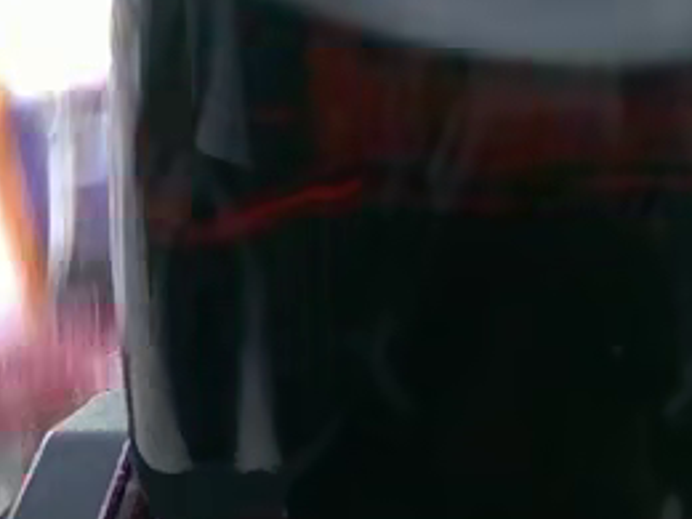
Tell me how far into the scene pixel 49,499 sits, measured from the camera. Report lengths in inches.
2.7
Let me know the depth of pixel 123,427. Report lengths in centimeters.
7.5
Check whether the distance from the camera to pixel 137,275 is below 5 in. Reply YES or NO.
YES
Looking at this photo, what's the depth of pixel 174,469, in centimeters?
6.3
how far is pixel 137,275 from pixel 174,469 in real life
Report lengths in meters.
0.012
